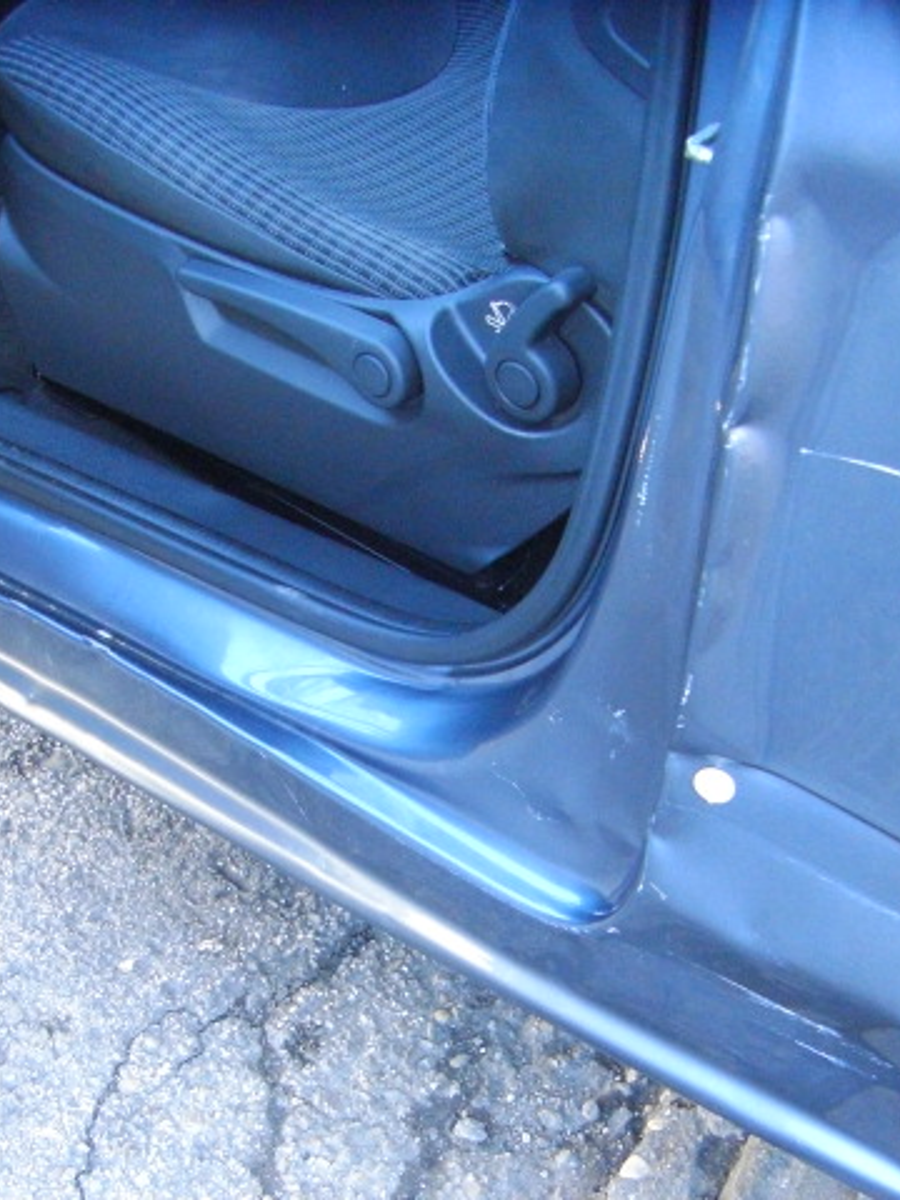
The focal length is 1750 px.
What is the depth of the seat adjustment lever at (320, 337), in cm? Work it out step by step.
Edge pixels: (192, 261), (419, 392)
Physical size ≈ 16.7 cm
Apparent size = √((419 − 192)² + (392 − 261)²) = 262 px
Distance = focal length × physical size ÷ apparent size = 1750 × 16.7 ÷ 262 = 111.5 cm
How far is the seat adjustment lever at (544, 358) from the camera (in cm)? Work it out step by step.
Edge pixels: (559, 272), (540, 426)
Physical size ≈ 8.8 cm
Apparent size = √((559 − 540)² + (426 − 272)²) = 155 px
Distance = focal length × physical size ÷ apparent size = 1750 × 8.8 ÷ 155 = 99.4 cm
